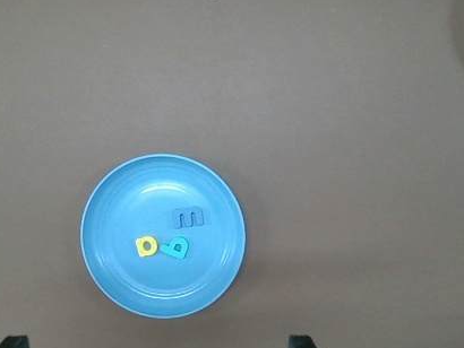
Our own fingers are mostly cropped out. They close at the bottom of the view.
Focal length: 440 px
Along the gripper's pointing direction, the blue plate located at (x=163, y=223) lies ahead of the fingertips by 378 mm.
